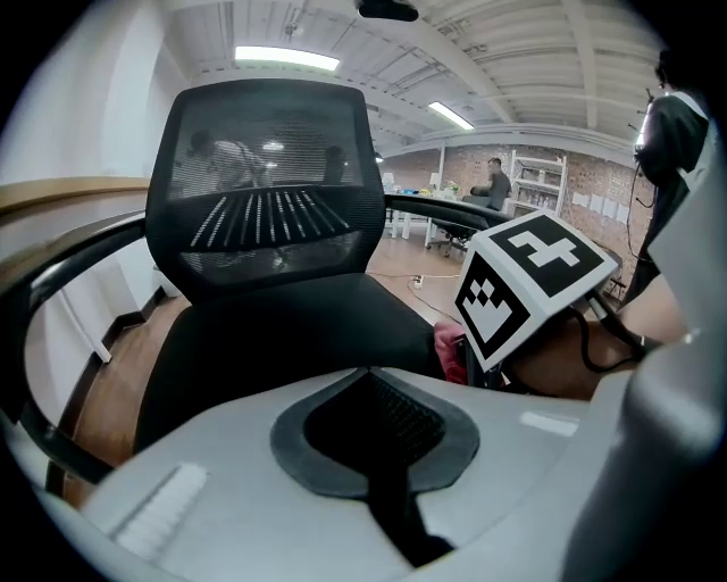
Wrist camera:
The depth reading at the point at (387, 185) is 2.7 meters.
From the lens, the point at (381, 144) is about 4.2 meters away.
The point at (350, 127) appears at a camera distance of 0.3 meters.
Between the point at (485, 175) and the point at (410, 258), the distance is 3.5 meters.
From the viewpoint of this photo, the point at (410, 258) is 2.0 meters away.
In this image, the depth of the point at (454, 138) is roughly 3.4 meters.
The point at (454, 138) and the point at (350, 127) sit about 5.4 meters from each other.
